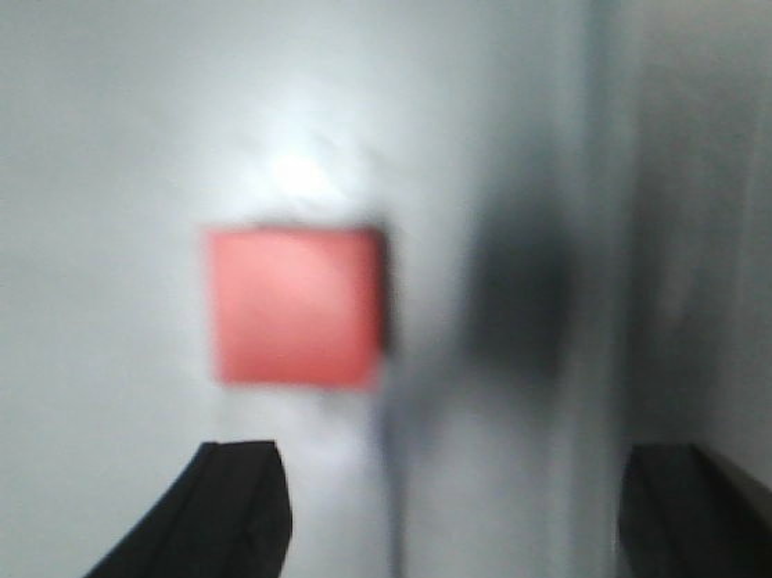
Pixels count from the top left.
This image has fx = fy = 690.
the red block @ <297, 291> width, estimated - 3.8 centimetres
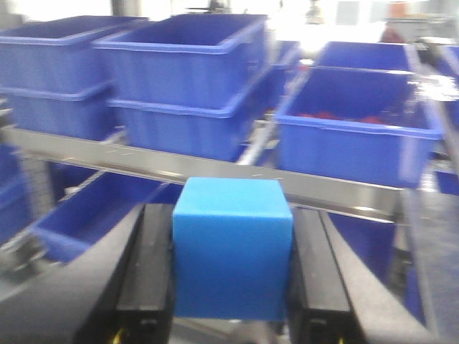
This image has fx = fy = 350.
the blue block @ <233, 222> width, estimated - 3.2 centimetres
